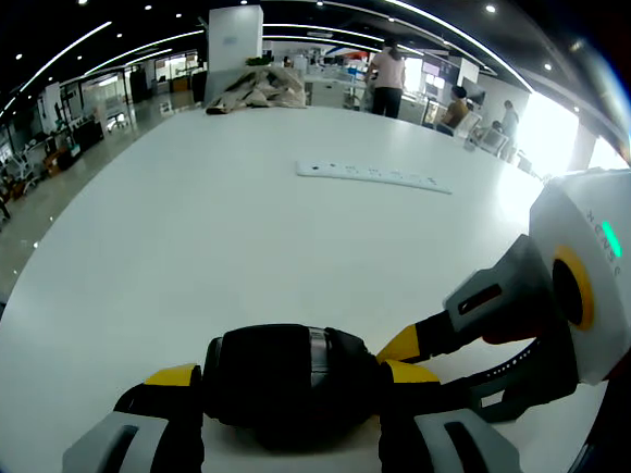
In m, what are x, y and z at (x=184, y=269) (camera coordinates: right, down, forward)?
(-0.123, 0.029, 0.191)

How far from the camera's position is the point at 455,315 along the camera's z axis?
0.354 feet

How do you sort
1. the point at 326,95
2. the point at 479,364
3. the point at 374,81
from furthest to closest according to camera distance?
the point at 326,95 → the point at 374,81 → the point at 479,364

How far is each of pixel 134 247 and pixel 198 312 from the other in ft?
0.411

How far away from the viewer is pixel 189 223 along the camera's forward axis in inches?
9.34

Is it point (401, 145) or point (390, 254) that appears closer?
point (390, 254)

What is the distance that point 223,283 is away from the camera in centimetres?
18.6

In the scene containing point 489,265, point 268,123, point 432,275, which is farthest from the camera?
point 268,123

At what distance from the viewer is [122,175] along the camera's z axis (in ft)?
1.046

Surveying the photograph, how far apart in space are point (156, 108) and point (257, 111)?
4.790 m

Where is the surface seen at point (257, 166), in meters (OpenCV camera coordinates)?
(-0.091, -0.112, 0.349)

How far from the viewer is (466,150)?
2.453 ft

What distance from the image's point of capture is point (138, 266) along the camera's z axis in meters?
0.183

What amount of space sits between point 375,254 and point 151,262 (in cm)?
23.1

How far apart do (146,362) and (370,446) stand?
17.4 cm

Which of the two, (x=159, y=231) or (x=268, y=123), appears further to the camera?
(x=268, y=123)

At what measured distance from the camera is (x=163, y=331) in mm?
143

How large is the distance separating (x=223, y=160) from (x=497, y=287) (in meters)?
0.403

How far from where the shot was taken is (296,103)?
0.759 metres

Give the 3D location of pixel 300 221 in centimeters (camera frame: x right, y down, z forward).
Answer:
(-1.7, -1.7, 25.9)

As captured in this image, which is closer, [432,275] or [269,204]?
[432,275]

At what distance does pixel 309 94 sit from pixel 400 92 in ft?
3.737

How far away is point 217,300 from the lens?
6.79 inches
